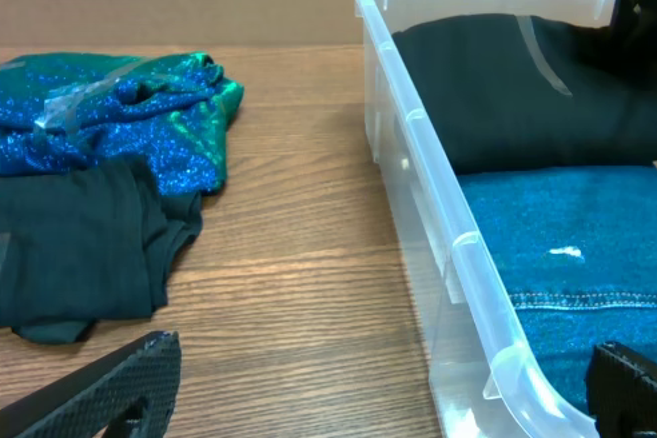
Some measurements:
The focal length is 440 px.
The off-center distance of the jeans at (618, 270) from the gripper centerline is 13.3 cm to the right.
Along the gripper's pointing direction, the black garment at (642, 114) lies ahead of the fingertips by 22.3 cm.
Lining my fingers up with the black garment at (642, 114) takes a sideways move of 17.5 cm to the right.
The forward distance from the fingertips along the approach axis to the jeans at (618, 270) is 13.5 cm.
